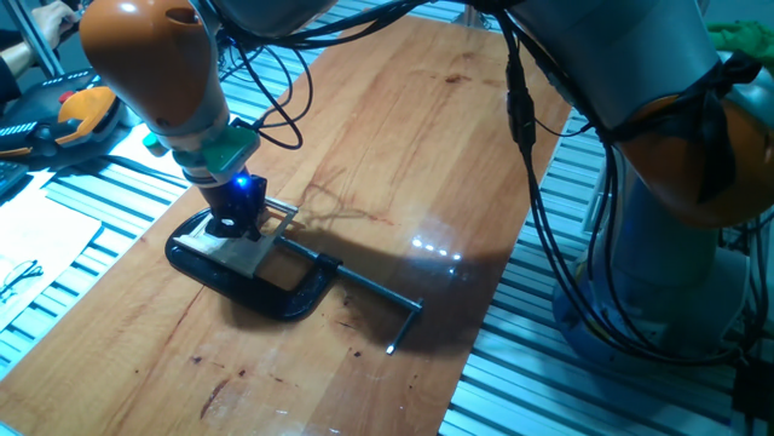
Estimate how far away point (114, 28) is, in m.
0.559
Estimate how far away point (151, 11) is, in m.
0.566
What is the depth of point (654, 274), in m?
0.652
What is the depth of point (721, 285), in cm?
66.2
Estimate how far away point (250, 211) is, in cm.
87.0
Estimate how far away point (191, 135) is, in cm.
68.2
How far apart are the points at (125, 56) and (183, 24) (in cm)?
6.9
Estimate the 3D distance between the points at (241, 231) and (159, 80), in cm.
32.3
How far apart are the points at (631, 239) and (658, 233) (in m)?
0.030
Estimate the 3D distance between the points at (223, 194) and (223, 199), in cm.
1.0
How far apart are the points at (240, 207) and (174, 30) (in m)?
0.313
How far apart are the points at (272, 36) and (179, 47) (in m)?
0.112
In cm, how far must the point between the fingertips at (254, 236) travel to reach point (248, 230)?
4.2
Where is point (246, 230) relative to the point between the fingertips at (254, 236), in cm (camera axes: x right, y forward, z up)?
-0.3, -4.6, 1.1
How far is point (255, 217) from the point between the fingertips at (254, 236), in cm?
4.9
